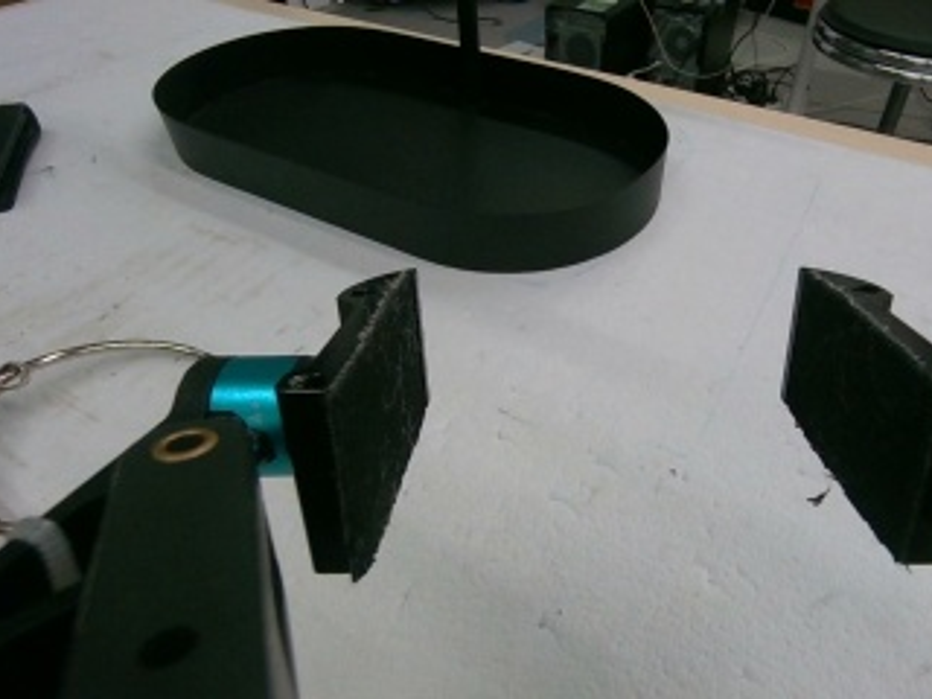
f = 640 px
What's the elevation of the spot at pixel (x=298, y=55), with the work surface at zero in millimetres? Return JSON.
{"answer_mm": 16}

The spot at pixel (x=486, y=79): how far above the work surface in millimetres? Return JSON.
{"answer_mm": 18}

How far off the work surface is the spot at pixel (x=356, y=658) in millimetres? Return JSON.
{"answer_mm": 0}

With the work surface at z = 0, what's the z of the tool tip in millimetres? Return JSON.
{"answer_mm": 86}

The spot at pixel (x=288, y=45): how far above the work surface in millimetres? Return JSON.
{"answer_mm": 23}

